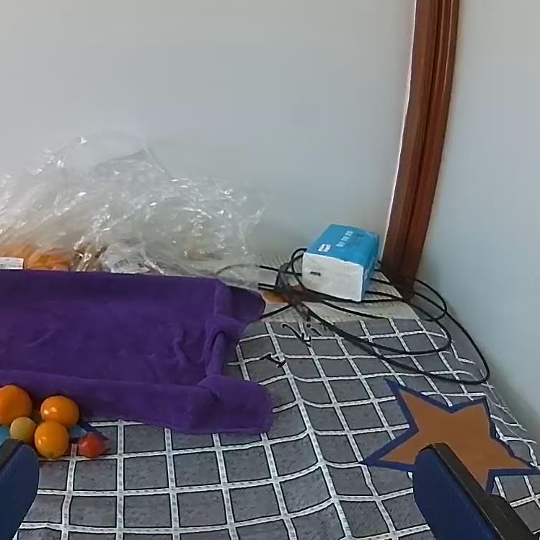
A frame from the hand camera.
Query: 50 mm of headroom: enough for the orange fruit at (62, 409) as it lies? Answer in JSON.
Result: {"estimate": true}
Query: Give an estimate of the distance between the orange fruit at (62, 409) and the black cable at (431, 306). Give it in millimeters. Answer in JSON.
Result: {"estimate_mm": 541}
